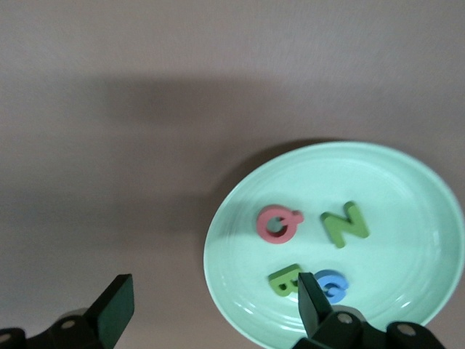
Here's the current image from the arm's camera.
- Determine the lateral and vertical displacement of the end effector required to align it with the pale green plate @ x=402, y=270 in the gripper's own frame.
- 15.6 cm right; 3.0 cm down.
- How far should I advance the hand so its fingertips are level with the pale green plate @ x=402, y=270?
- 7.1 cm.
